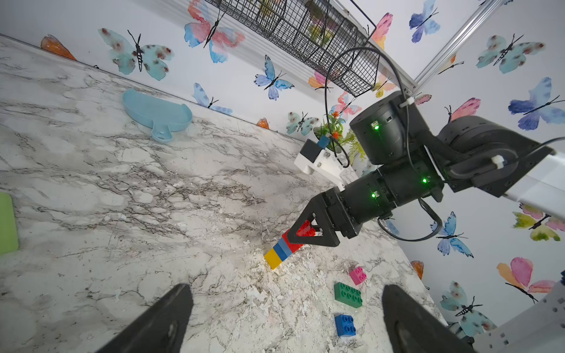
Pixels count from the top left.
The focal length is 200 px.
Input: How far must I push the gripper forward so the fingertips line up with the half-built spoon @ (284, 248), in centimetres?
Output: 21.1 cm ahead.
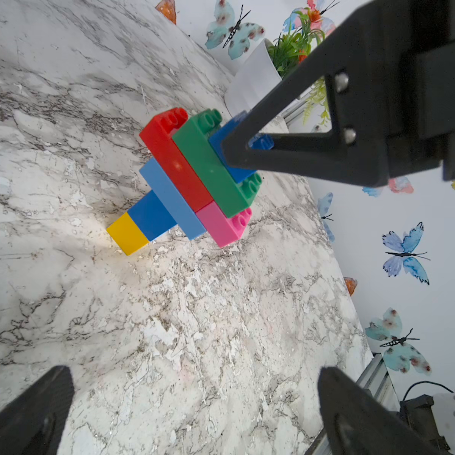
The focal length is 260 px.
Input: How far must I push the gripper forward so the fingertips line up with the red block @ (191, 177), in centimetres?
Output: 9.8 cm ahead.
